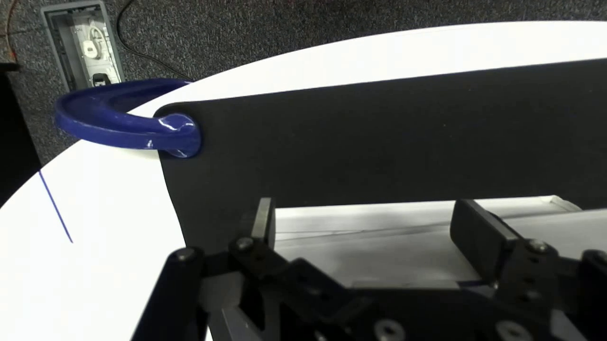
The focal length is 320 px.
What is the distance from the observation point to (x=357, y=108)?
0.639 ft

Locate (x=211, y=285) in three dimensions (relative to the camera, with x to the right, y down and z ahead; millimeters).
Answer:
(-28, 37, 104)

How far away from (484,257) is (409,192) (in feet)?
0.259

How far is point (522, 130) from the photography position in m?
0.184

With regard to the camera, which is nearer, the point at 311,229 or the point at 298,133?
the point at 298,133

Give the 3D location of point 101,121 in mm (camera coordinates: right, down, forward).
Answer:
(-119, -29, 196)

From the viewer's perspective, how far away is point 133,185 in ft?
0.795

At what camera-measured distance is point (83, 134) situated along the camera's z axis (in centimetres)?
19.0

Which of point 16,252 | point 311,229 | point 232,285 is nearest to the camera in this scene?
point 232,285

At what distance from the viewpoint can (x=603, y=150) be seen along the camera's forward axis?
18.1 centimetres

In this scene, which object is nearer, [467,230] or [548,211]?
[467,230]

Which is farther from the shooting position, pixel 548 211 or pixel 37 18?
pixel 37 18

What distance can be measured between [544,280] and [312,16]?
0.871 m

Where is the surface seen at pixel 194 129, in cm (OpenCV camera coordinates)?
(-6.8, -2.7, 21.2)

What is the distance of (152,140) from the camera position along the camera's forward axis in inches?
7.92

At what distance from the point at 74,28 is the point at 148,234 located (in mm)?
1053

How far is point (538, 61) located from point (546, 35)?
0.042 feet

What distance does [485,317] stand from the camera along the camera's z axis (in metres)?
0.076

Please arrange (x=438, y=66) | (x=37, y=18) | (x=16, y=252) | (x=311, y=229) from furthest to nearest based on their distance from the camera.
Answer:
(x=37, y=18) > (x=16, y=252) > (x=311, y=229) > (x=438, y=66)

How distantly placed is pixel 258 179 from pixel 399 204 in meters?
0.095

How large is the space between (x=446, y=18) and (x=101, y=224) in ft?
2.830

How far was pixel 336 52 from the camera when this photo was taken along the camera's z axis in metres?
0.189

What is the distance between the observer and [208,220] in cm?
24.0
